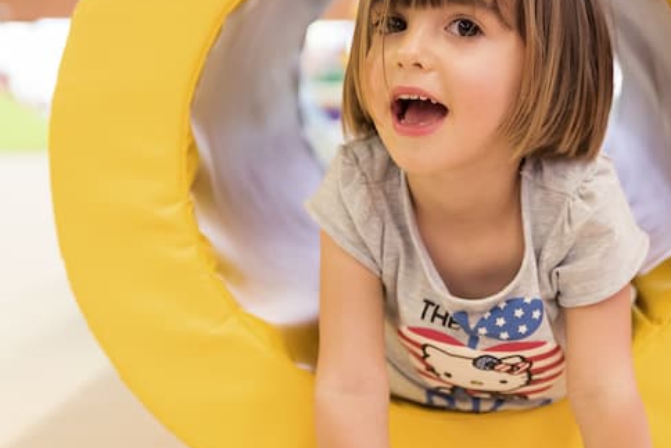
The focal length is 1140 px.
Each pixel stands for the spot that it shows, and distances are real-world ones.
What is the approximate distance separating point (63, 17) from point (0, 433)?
39.6ft

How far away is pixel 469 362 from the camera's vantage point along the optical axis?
108 cm

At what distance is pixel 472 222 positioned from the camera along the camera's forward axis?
1.10m

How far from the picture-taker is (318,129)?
2.28 m

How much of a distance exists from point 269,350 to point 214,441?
10 cm

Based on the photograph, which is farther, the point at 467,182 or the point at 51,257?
the point at 51,257

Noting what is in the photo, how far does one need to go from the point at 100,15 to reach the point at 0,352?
1.01m

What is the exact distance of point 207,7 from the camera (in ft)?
3.54

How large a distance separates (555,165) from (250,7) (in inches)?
18.4

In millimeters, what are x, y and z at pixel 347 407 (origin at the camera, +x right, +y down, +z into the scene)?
(11, 169, 1060)

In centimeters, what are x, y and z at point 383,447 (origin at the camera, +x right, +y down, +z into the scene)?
(4, 21, 106)

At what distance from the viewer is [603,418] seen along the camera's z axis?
101 centimetres

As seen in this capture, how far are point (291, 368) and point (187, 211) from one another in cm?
19

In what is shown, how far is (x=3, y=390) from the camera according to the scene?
1720 mm

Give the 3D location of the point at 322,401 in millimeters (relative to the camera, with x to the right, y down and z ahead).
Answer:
(-12, 165, 1069)

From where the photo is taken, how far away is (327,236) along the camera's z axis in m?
1.09

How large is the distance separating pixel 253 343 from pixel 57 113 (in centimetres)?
29

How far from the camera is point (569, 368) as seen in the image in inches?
41.0

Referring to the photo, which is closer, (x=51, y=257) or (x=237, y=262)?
(x=237, y=262)

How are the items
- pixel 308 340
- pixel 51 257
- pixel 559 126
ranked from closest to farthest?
pixel 559 126, pixel 308 340, pixel 51 257

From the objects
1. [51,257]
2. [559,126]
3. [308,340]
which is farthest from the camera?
[51,257]

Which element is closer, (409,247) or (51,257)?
(409,247)

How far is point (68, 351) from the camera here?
196 cm
